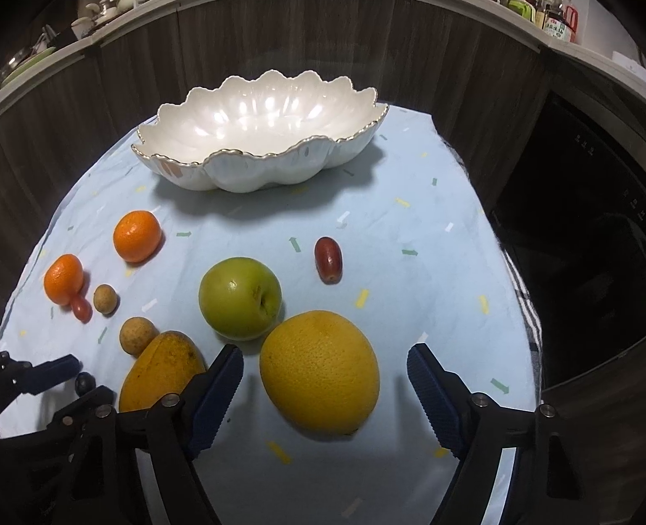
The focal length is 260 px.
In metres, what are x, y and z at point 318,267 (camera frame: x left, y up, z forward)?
(0.003, -0.003, 0.177)

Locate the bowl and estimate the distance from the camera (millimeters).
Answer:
[254,130], 311 millimeters

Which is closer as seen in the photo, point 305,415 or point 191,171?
point 305,415

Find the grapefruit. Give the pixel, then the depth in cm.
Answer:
(320, 372), 9.6 cm

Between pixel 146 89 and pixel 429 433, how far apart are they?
38.74 inches

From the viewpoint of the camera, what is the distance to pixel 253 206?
22.4 centimetres

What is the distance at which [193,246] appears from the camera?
19.3 centimetres

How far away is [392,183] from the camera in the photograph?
0.247 metres

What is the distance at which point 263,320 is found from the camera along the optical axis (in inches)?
5.17

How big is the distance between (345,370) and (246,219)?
0.526 feet

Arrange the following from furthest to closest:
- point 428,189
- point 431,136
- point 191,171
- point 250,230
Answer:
point 431,136
point 428,189
point 250,230
point 191,171

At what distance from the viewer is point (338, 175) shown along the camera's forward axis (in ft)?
0.831

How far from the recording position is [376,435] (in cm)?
11.6

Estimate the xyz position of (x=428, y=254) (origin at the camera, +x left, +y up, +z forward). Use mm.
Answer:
(-83, 7, 193)

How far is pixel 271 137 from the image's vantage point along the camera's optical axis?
29.6 cm

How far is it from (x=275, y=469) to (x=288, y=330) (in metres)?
0.080

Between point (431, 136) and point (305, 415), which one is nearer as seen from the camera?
point (305, 415)

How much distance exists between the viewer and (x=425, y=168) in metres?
0.266

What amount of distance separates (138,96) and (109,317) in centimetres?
82.7
